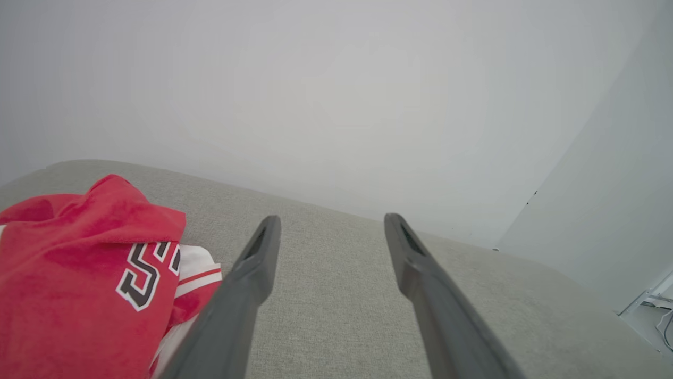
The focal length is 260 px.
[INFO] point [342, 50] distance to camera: 49 centimetres
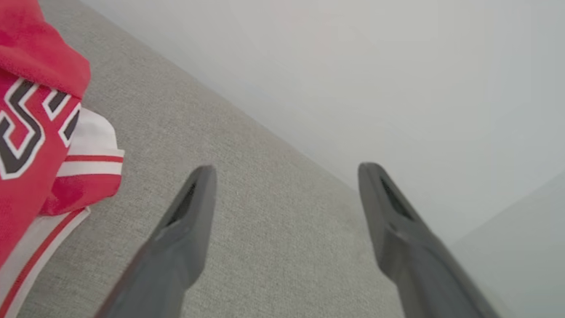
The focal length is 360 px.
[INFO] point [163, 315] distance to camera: 7 centimetres
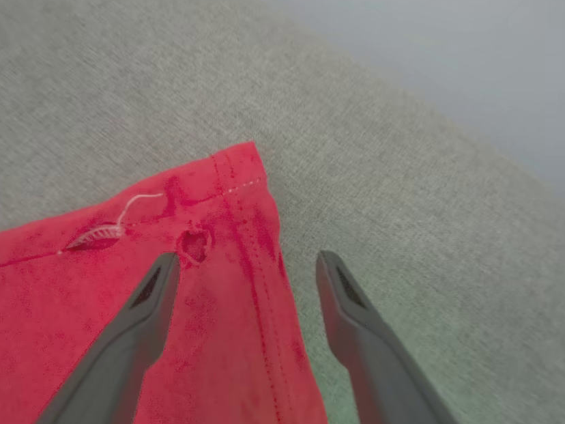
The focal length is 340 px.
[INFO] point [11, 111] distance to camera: 15 centimetres
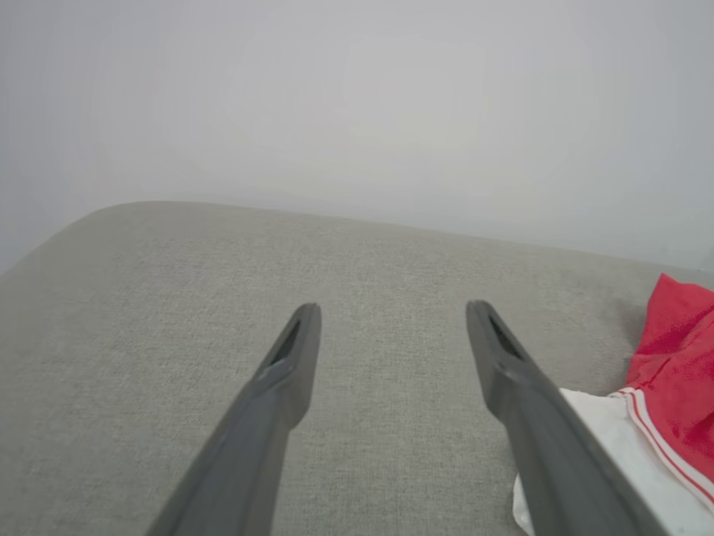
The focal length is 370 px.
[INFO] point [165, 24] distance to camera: 45 centimetres
